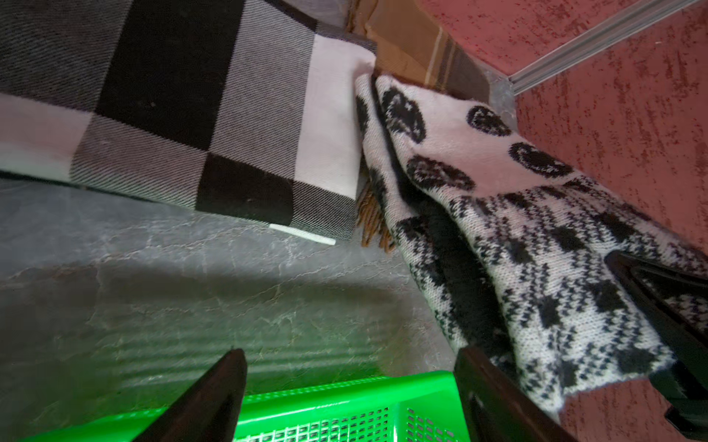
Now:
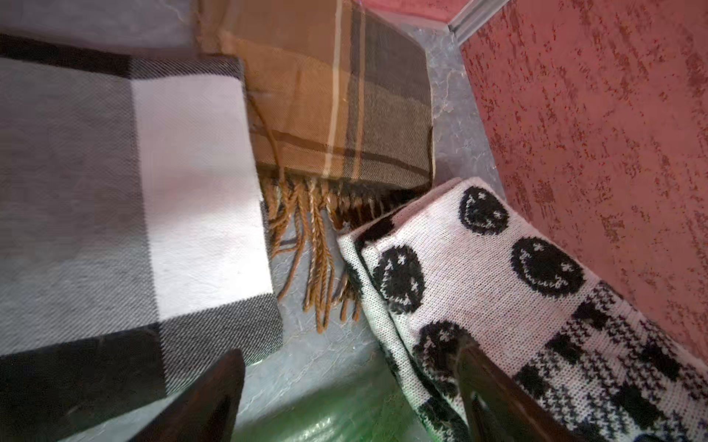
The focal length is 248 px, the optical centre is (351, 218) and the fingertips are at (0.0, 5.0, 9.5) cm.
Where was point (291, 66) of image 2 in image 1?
[402, 60]
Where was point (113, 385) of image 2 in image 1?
[269, 198]
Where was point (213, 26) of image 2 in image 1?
[364, 19]
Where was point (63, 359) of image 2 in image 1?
[247, 172]
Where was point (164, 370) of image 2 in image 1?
[293, 207]
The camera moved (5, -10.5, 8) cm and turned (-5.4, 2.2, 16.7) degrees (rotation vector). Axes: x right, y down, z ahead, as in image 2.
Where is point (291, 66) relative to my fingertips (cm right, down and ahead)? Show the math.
Match in image 1: (402, 60)
Lens distortion: small, but non-square pixels can throw off triangulation
Depth ≈ 24.1 cm
Right of the camera ≈ -5.9 cm
Down from the camera ≈ -13.9 cm
From the fingertips = (right, down, depth) - fingertips = (-5.9, -13.9, 24.1) - (0.0, 5.0, 9.5) = (-5.9, -18.9, 14.6) cm
Would closing now pinch that exact spot? no
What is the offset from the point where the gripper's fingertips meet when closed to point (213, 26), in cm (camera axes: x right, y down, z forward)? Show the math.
Match in image 1: (364, 19)
Lens distortion: small, but non-square pixels can throw off triangulation
Depth ≈ 21.6 cm
Right of the camera ≈ -12.1 cm
Down from the camera ≈ -15.8 cm
From the fingertips = (right, down, depth) - fingertips = (-12.1, -15.8, 21.6) - (0.0, 5.0, 9.5) = (-12.1, -20.8, 12.1) cm
Would closing now pinch that exact spot? no
